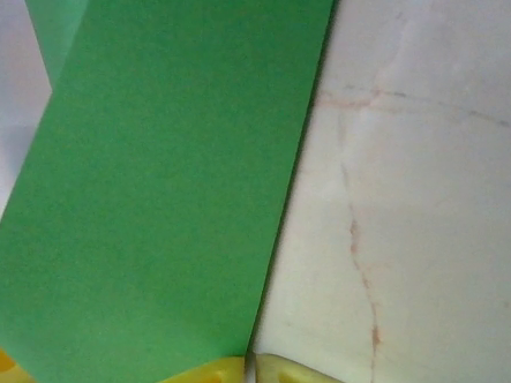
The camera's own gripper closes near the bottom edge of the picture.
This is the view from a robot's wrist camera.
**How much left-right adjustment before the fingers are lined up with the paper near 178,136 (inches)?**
0.4 in left

